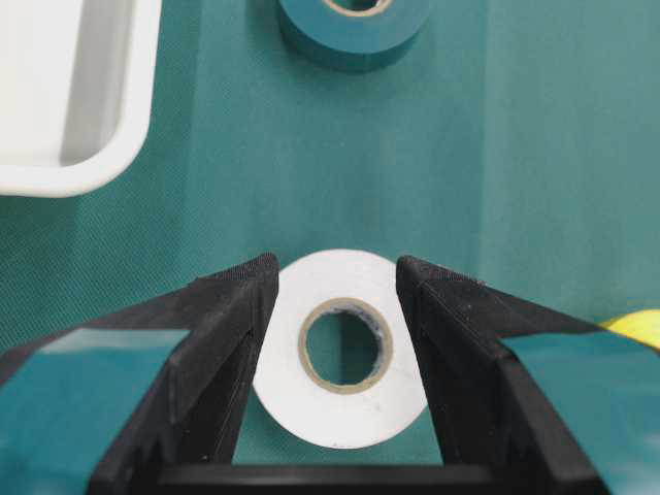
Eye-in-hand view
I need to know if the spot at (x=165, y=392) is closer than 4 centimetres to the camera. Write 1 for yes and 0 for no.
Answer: 0
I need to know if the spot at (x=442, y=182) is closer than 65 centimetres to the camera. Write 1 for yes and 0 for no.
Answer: 1
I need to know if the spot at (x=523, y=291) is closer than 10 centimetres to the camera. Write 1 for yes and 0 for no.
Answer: 0
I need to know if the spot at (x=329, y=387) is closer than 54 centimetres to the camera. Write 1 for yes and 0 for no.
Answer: 1
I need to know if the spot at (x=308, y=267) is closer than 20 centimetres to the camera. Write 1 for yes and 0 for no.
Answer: 0
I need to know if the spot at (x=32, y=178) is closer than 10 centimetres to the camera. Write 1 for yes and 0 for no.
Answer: 0
